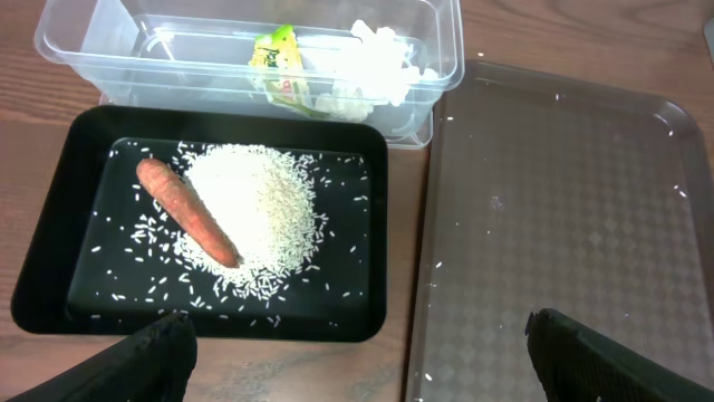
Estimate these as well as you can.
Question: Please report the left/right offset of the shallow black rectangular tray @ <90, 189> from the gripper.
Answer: 24.1 cm left

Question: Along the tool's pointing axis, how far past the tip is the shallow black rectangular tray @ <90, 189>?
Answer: approx. 22.3 cm

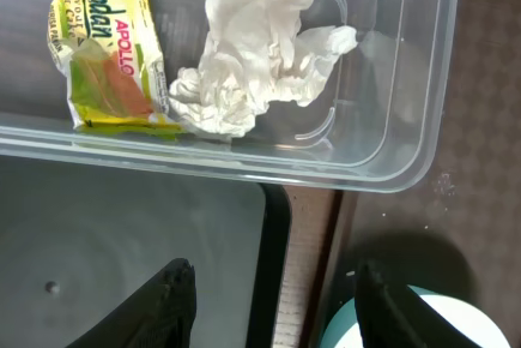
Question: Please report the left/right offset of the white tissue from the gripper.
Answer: 0.3 cm left

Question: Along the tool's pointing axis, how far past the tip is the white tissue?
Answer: approx. 12.8 cm

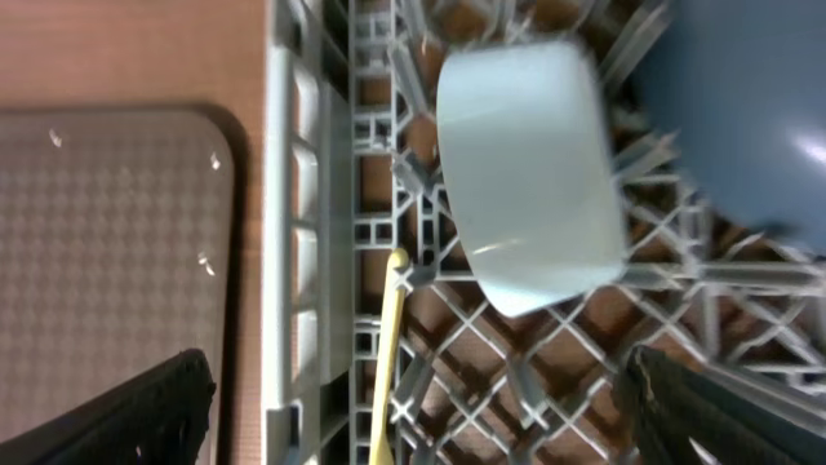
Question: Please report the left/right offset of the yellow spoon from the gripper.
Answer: 0.8 cm left

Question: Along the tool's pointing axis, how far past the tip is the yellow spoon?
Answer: approx. 13.4 cm

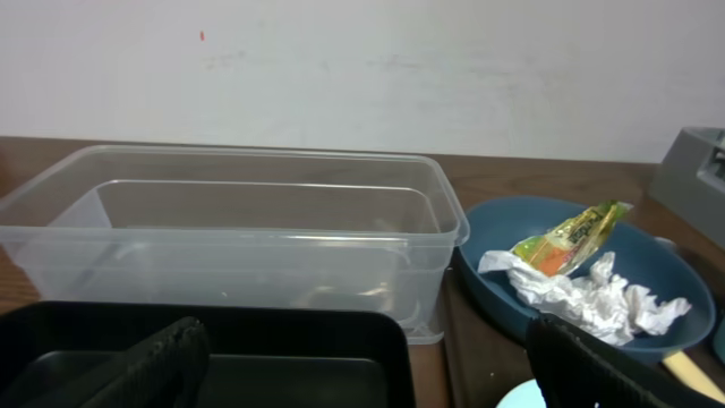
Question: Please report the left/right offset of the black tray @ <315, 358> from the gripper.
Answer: 3.7 cm left

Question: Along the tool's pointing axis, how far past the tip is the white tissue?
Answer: approx. 14.2 cm

